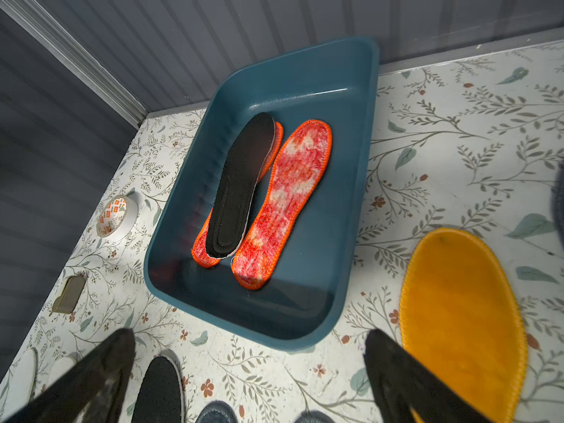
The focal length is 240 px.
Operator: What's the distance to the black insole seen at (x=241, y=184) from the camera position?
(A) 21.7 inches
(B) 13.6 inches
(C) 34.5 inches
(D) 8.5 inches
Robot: B
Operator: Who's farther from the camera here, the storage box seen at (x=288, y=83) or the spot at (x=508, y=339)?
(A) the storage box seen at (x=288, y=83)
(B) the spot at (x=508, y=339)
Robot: A
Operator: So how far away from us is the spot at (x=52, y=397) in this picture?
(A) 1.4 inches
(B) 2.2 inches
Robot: B
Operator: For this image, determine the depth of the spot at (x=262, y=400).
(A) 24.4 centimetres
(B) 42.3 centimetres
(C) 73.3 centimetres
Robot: A
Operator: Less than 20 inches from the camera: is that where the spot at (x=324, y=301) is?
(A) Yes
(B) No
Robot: A
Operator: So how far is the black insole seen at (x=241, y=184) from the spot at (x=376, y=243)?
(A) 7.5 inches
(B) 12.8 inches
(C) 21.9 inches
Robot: A
